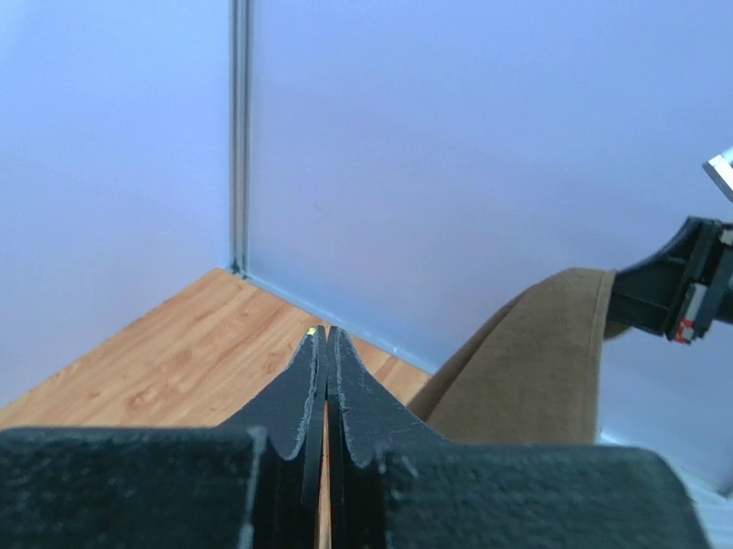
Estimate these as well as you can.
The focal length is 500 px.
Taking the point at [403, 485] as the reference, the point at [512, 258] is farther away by 0.801 m.
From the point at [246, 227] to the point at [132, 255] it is 0.289 m.
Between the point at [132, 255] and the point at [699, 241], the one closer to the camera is the point at [699, 241].
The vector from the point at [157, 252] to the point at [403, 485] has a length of 0.964 m.
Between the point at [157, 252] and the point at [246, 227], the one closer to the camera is the point at [157, 252].
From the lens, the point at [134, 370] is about 0.829 m away.
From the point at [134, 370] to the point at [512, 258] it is 0.669 m.
